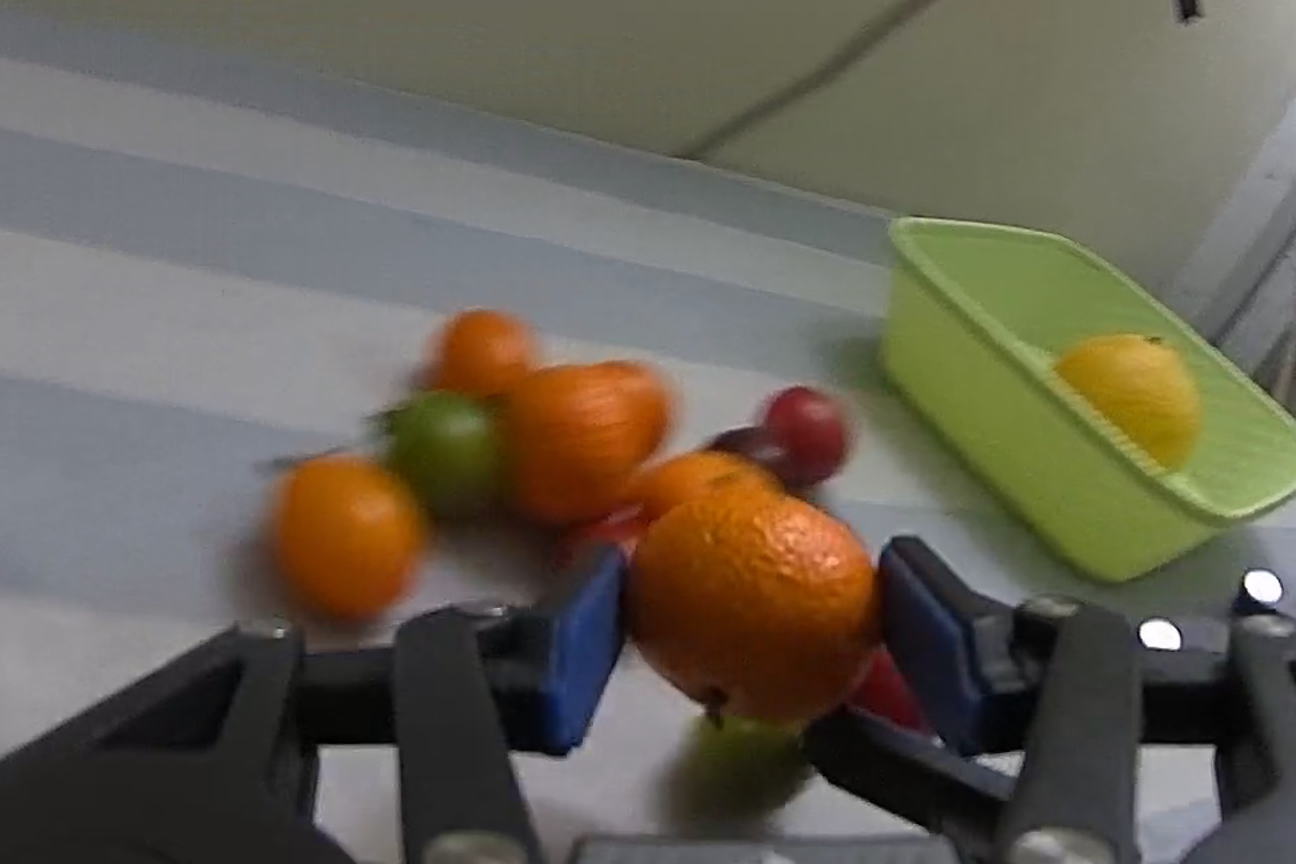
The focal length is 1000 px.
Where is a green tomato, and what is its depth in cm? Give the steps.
Location: (447, 446)
Edge pixels: (440, 391), (440, 516)
Span in the image = 516 − 391 = 125 px
True span ≈ 2.8 cm
Depth = focal length × true span ÷ span in the image = 1000 × 2.8 ÷ 125 = 22.4 cm
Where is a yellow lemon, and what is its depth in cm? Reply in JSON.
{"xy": [1131, 399], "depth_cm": 34.8}
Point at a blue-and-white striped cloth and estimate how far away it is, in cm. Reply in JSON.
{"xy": [11, 283], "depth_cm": 20.5}
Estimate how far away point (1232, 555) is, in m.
0.39
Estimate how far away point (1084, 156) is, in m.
0.62
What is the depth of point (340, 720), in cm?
8.7
